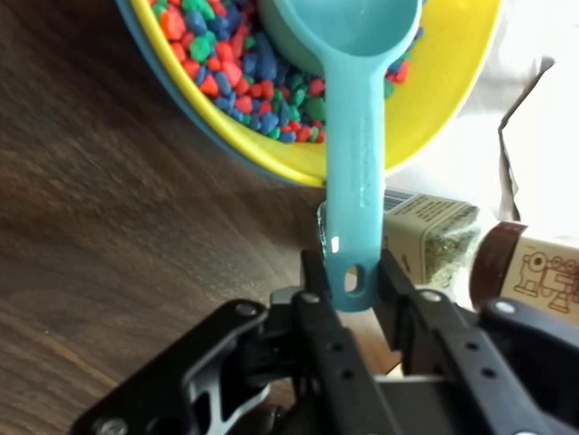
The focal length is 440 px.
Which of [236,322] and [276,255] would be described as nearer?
[236,322]

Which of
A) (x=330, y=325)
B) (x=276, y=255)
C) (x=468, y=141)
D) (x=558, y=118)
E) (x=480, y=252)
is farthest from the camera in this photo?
(x=558, y=118)

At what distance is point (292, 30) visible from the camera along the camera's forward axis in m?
0.15

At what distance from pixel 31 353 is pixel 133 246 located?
57 millimetres

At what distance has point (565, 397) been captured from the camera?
0.352 feet

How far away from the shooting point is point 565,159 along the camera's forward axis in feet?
1.66

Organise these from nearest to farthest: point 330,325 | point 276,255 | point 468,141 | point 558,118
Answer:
1. point 330,325
2. point 276,255
3. point 468,141
4. point 558,118

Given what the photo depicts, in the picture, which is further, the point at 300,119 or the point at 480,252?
the point at 480,252

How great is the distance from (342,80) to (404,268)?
0.363 ft

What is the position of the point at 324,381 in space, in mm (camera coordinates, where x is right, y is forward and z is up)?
(7, 86, -32)

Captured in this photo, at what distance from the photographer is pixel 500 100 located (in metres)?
0.38

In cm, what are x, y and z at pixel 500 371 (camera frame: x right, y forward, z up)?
(4.2, 9.1, -3.1)

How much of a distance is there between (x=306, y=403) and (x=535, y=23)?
1.366 feet

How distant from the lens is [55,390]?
0.18 metres

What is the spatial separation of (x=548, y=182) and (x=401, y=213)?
1.126 ft

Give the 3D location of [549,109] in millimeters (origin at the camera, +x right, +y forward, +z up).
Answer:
(254, 445, 105)

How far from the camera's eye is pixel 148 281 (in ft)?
0.65

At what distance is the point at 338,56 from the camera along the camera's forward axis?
0.490 ft

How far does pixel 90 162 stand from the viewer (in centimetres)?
16.9

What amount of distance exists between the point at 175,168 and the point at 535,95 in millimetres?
366

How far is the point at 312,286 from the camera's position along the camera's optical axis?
137 mm

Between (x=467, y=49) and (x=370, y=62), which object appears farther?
(x=467, y=49)
